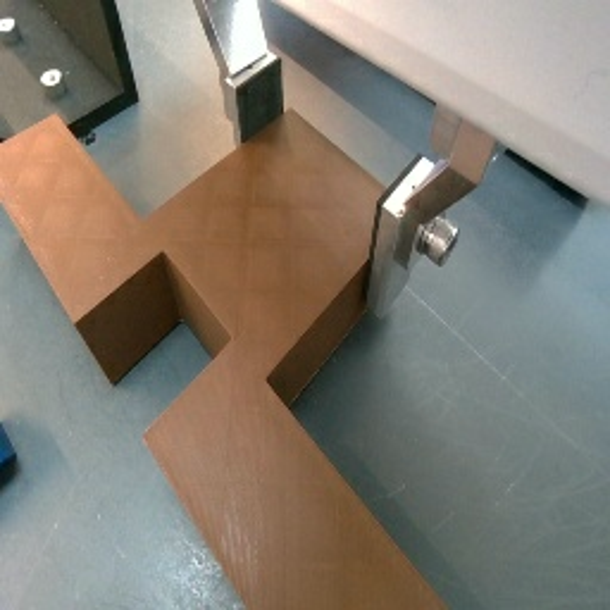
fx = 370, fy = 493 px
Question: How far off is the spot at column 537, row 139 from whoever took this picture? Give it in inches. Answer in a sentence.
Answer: From the lens, the spot at column 537, row 139 is about 2.4 in away.

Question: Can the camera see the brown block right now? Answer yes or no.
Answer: yes

